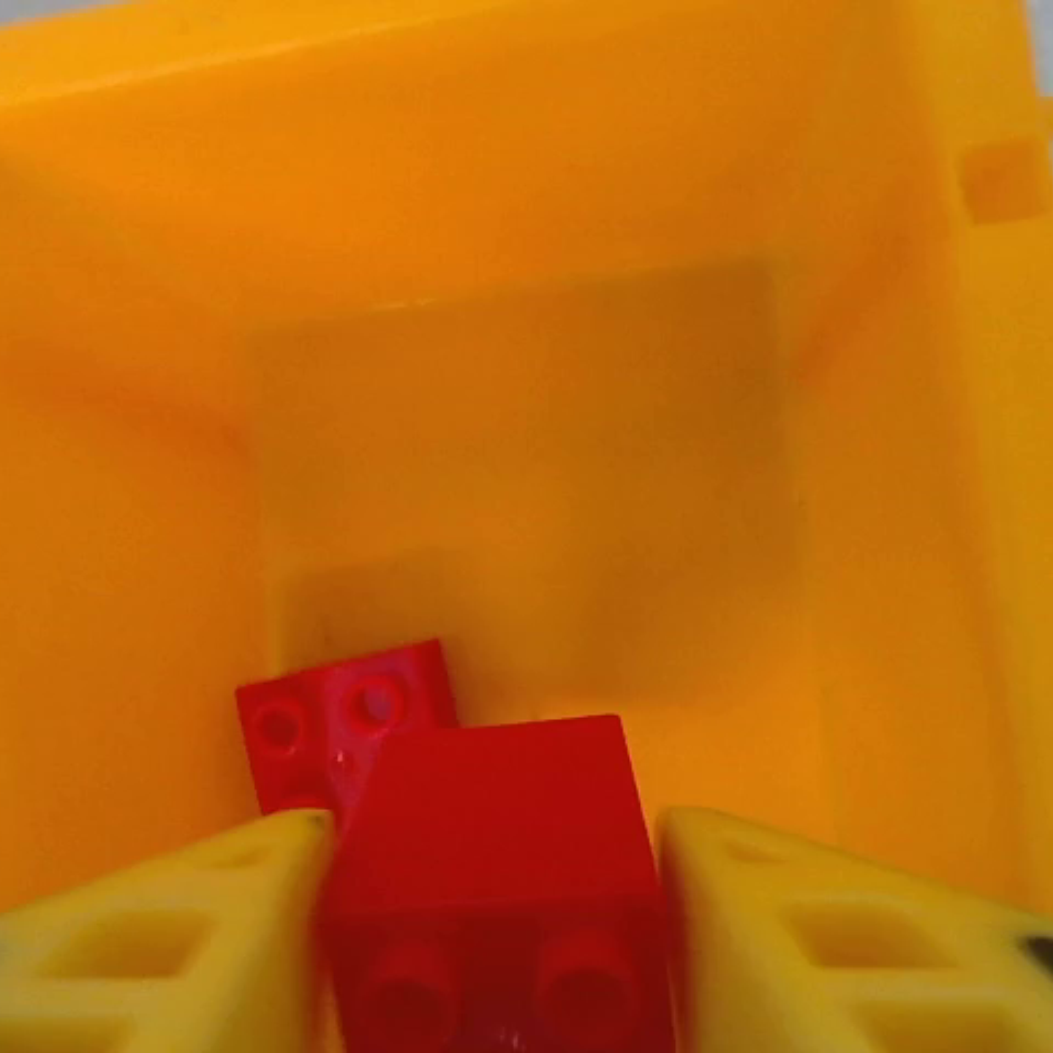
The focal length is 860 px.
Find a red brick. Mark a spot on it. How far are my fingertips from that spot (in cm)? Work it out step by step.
Where the fingertips would meet: pixel (495, 854), depth ≈ 9.3 cm
Red brick: pixel (492, 823), depth ≈ 8.6 cm
Forward = object depth - fingertip depth = 8.6 - 9.3 = -0.7 cm
Right of the fingertips ≈ 0.0 cm
Down from the fingertips ≈ -0.6 cm
Straight-line distance = √(forward² + right² + down²) = √((-0.7)² + 0.0² + (-0.6)²) = 0.9 cm
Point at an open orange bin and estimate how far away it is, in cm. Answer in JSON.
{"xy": [75, 571], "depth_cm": 12.1}
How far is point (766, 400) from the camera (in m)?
0.149
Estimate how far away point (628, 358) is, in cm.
15.3
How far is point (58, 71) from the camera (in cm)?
10.6
